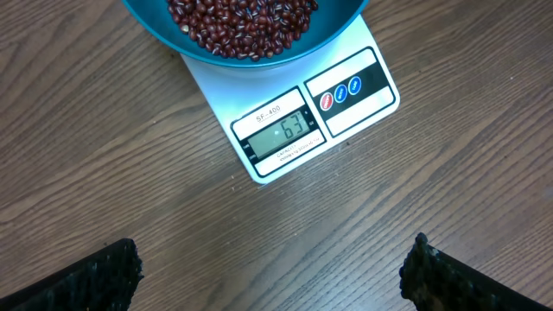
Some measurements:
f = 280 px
(1) The red button within 370 millimetres of the fingers' ends? (yes/no)
Solution: Yes.
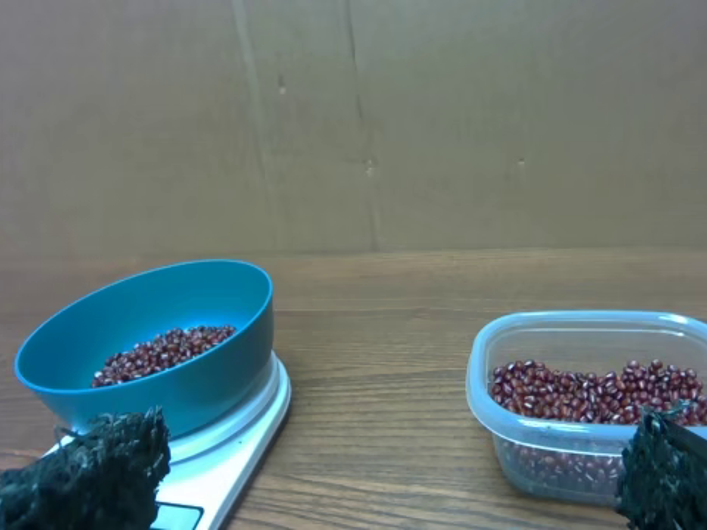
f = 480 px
(2) The blue bowl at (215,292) within 200 millimetres of the fingers' ends? (yes/no)
Solution: No.
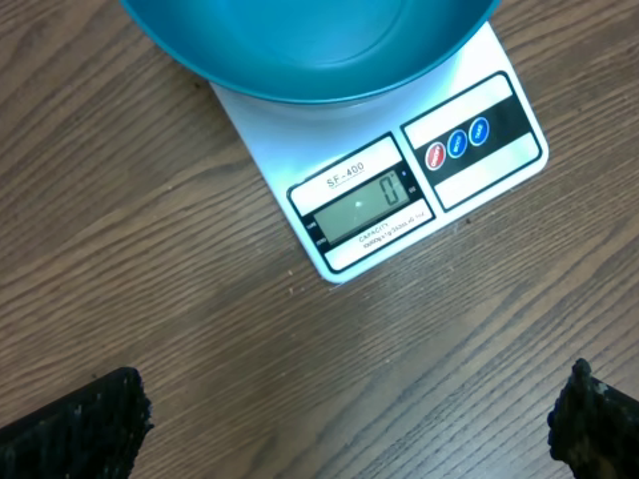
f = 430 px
(3) The white scale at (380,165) within 90 millimetres of the fingers' ends? (yes/no)
Solution: No.
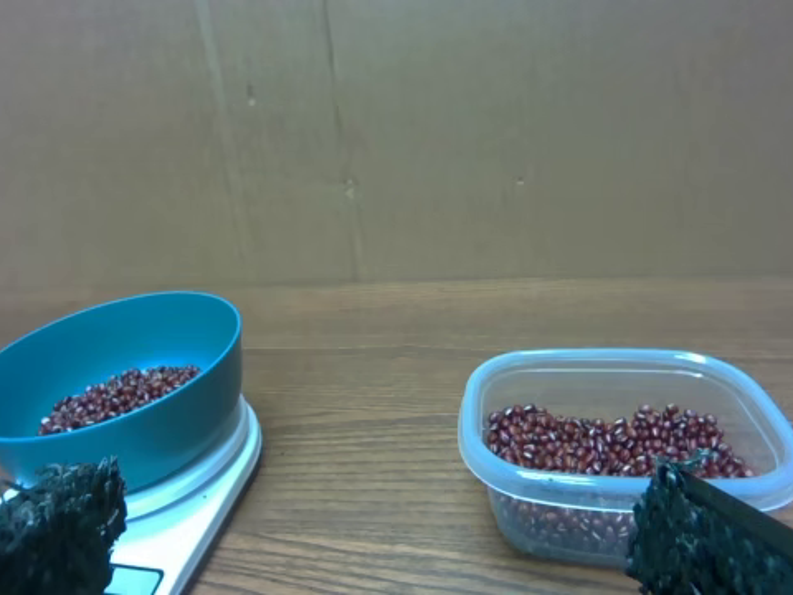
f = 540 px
(4) The blue bowl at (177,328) within 170 millimetres of the fingers' ends? (yes/no)
Solution: No.
